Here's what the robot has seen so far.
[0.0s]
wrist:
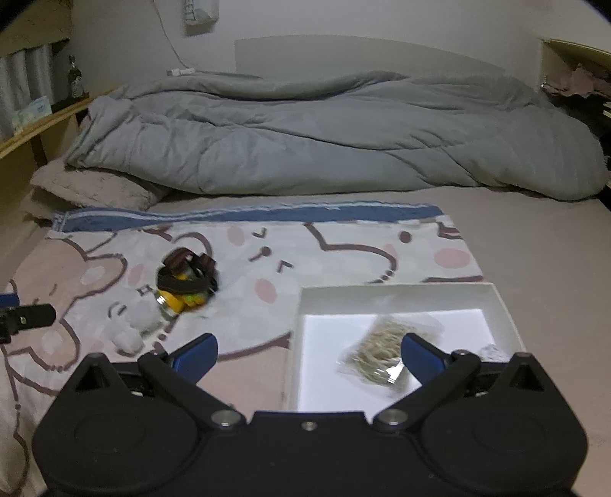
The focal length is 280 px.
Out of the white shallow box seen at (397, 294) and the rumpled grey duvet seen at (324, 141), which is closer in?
white shallow box
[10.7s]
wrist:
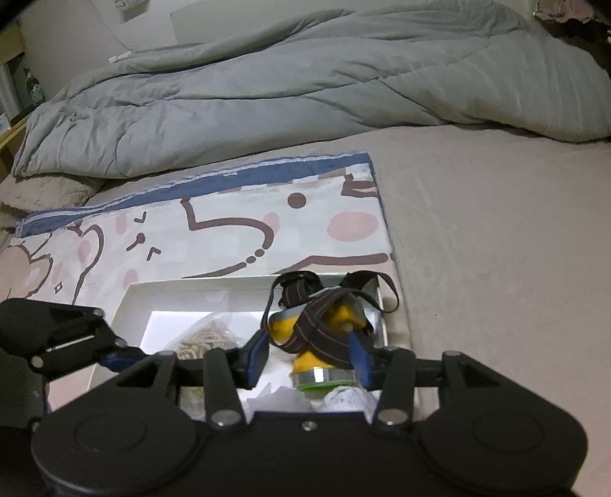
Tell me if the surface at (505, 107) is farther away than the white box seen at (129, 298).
Yep.
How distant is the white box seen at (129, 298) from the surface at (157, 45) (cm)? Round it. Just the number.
105
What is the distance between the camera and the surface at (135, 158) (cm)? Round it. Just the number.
53
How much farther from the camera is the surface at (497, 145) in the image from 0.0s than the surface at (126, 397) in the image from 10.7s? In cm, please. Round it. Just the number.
57
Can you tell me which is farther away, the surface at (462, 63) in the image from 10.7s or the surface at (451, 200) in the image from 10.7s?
surface at (462, 63) in the image from 10.7s
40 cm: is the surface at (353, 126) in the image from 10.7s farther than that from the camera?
Yep.
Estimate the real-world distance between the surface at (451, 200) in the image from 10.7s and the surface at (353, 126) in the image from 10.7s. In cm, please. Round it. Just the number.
26
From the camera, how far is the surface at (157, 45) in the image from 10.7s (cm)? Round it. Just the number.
72
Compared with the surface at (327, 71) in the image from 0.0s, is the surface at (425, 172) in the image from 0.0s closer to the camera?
Yep.
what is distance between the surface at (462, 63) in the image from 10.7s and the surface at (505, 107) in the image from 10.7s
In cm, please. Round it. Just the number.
13
